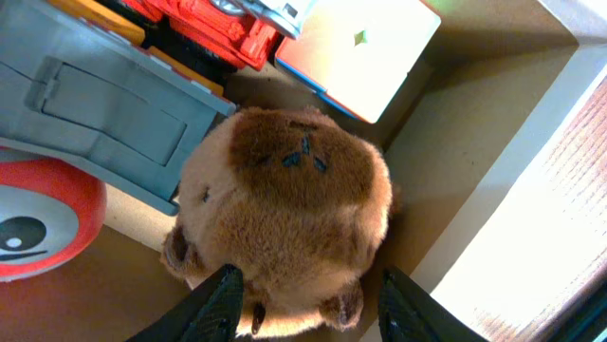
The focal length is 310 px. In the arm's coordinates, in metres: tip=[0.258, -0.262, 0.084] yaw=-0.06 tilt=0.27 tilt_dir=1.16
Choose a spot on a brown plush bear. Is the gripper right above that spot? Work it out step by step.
Brown plush bear: at (285, 189)
Spot straight below the gripper: (302, 280)
Gap right in the image ≈ -0.005 m
Gap up in the image ≈ 0.031 m
Image right, in the arm's axes = (cos(yaw), sin(yaw)) = (cos(-0.06), sin(-0.06)) = (0.998, -0.060)
Image up, in the arm's axes = (-sin(yaw), cos(yaw)) = (0.060, 0.998)
Move = gap right · image right + gap up · image up = -0.005 · (0.998, -0.060) + 0.031 · (0.060, 0.998) = (-0.003, 0.031) m
Goal = tip + move = (0.258, -0.262) + (-0.003, 0.031) = (0.255, -0.231) m
Distance to move = √((-0.003)² + 0.031²) = 0.031 m
Lined up (within 0.02 m)? 0.031 ≥ 0.02, so no
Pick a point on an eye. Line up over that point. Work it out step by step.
Eye: at (22, 229)
Spot straight below the gripper: (302, 280)
Gap right in the image ≈ -0.090 m
Gap up in the image ≈ 0.014 m
Image right, in the arm's axes = (cos(yaw), sin(yaw)) = (cos(-0.06), sin(-0.06)) = (0.998, -0.060)
Image up, in the arm's axes = (-sin(yaw), cos(yaw)) = (0.060, 0.998)
Move = gap right · image right + gap up · image up = -0.090 · (0.998, -0.060) + 0.014 · (0.060, 0.998) = (-0.089, 0.019) m
Goal = tip + move = (0.258, -0.262) + (-0.089, 0.019) = (0.169, -0.243) m
Distance to move = √((-0.089)² + 0.019²) = 0.091 m
Lined up before moving (within 0.02 m)? 0.091 ≥ 0.02, so no
